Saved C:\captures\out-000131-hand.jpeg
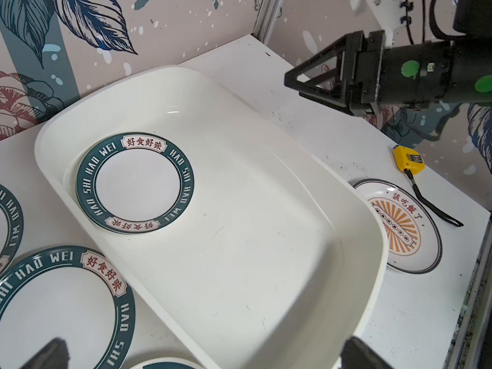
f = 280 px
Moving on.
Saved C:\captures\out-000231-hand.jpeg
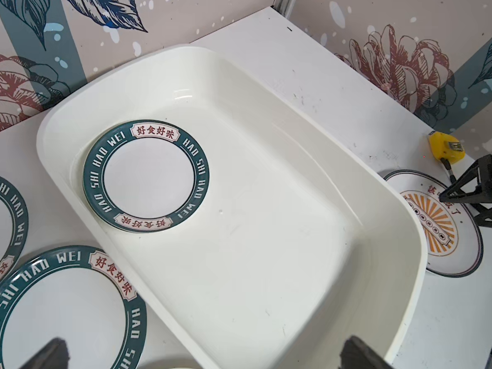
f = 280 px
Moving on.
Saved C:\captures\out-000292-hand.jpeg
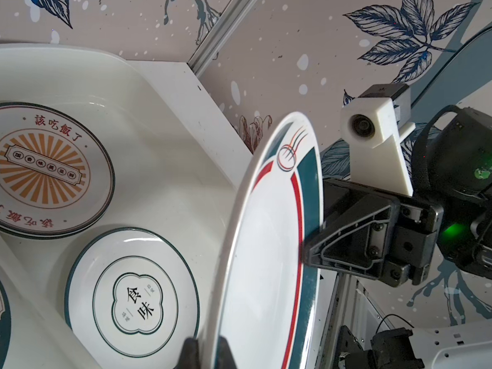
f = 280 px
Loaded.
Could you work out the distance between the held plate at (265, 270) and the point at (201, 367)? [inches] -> Roughly 3.6 inches in a straight line.
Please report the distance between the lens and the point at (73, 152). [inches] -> About 14.5 inches from the camera.
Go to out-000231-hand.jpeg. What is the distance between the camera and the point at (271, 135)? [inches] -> I'd estimate 19.1 inches.
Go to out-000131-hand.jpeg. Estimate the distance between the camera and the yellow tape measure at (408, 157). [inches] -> Estimated at 26.6 inches.
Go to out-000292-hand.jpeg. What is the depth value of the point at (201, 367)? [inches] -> 3.0 inches, roughly.
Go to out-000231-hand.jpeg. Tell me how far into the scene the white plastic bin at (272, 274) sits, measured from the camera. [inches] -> 15.7 inches or so.
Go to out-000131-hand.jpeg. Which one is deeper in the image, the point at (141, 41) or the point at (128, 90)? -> the point at (141, 41)
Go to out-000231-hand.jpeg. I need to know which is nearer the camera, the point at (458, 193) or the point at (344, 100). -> The point at (458, 193) is closest.
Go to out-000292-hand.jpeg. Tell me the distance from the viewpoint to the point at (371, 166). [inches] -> The camera is 10.2 inches from the point at (371, 166).
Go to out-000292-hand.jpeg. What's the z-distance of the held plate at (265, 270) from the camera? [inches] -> Close to 6.6 inches.
